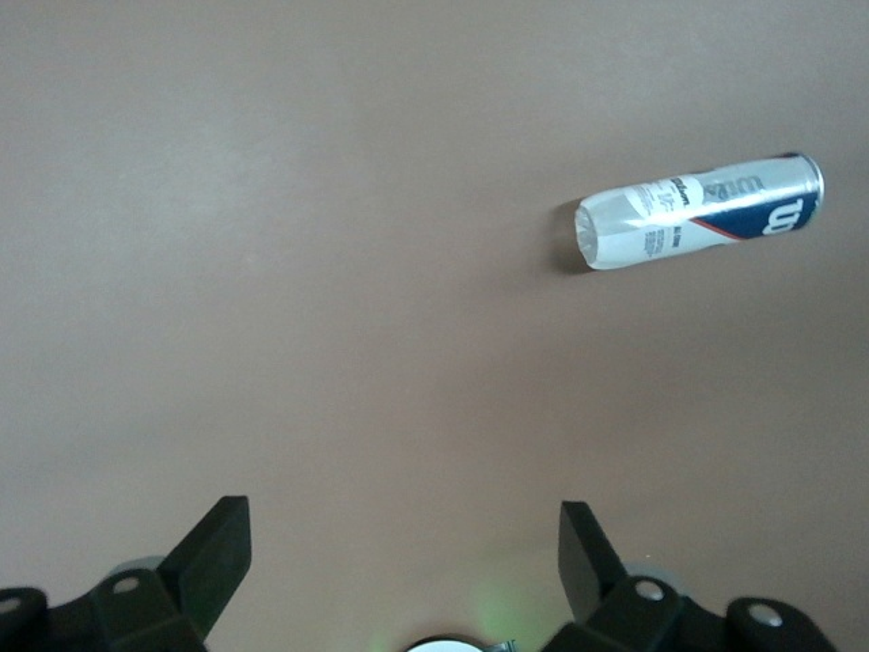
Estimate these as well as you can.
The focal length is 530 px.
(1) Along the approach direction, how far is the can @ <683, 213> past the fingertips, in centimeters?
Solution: about 32.5 cm
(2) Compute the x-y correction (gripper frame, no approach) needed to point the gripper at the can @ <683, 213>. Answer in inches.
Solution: 9.1 in to the right / 5.6 in up
